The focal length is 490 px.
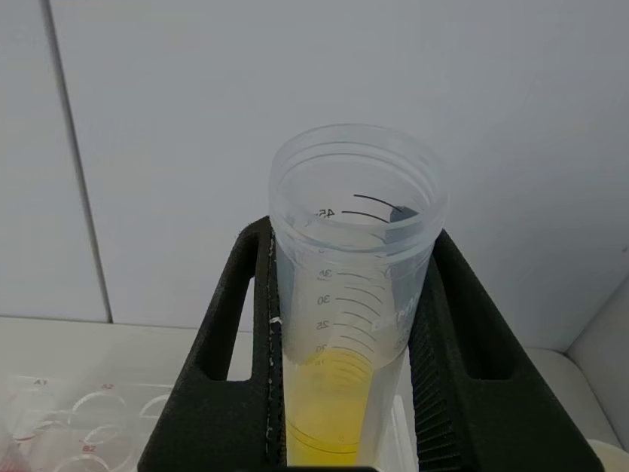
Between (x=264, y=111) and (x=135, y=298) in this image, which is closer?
(x=264, y=111)

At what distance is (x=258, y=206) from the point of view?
323mm

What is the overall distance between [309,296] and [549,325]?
1.284ft

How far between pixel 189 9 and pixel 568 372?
0.41m

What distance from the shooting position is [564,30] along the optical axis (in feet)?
0.85

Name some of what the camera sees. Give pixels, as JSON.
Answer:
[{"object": "tube", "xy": [334, 403]}]

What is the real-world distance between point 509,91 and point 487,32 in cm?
3.9

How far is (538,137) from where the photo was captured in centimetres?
30.0

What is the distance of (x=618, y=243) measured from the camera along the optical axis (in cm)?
36.0

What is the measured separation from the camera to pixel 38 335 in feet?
1.22

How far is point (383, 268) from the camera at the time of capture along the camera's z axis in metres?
0.08

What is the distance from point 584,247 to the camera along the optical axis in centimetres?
36.1

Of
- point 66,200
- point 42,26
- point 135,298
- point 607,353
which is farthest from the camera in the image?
point 607,353

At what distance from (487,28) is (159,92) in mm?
176

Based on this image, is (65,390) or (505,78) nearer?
(505,78)

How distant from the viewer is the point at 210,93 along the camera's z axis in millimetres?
271

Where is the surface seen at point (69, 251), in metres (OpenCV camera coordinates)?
(-0.173, 0.011, 0.341)

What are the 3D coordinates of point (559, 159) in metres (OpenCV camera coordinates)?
(0.153, -0.048, 0.312)
